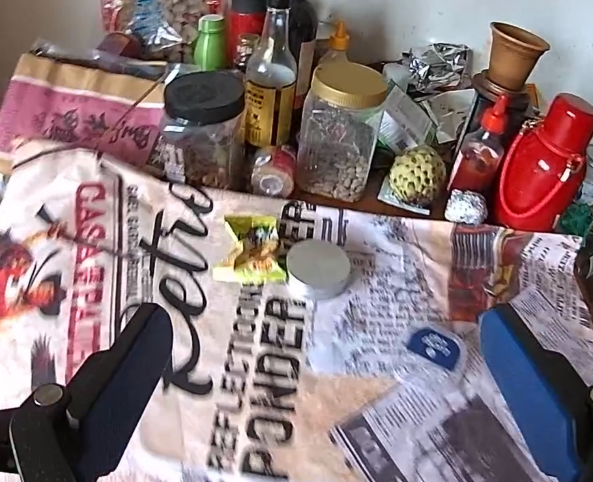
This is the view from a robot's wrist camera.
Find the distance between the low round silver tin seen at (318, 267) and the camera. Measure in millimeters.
438
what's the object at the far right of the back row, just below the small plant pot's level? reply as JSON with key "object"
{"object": "red flask with a carry handle"}
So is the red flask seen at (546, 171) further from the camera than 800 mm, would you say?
No
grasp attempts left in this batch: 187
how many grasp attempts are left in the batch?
187 grasp attempts
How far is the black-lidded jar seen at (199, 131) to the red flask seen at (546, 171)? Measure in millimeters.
399
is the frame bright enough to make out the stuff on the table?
Yes, it's well lit and the objects are easy to make out.
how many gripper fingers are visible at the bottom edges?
There are two gripper fingers visible.
